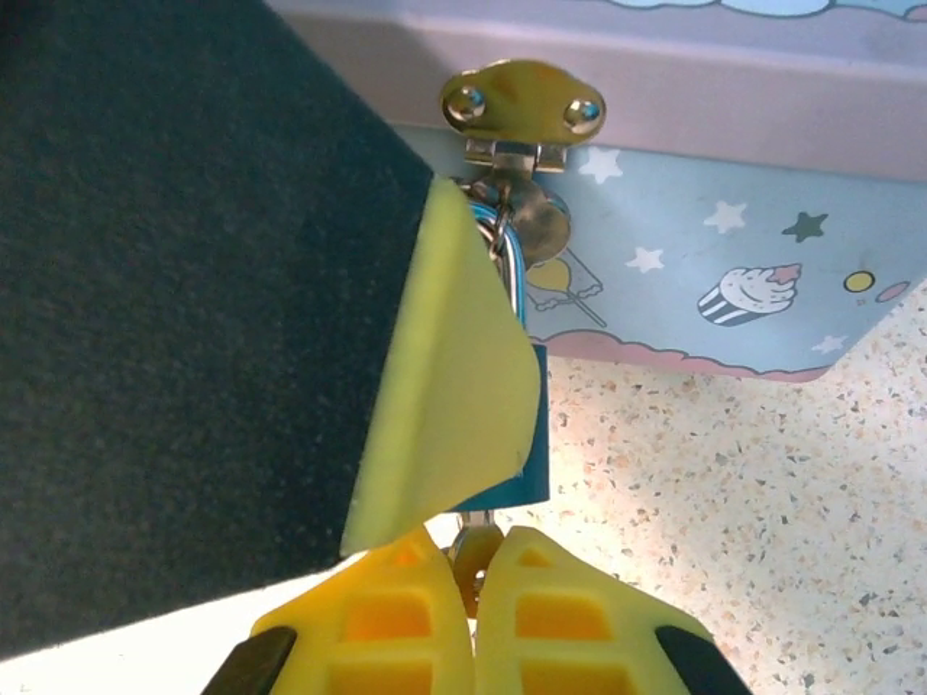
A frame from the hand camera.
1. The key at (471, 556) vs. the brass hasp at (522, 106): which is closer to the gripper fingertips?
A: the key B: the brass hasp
A
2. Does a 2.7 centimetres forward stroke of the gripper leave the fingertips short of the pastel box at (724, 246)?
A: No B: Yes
B
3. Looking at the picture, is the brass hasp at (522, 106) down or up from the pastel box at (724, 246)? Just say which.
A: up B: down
A
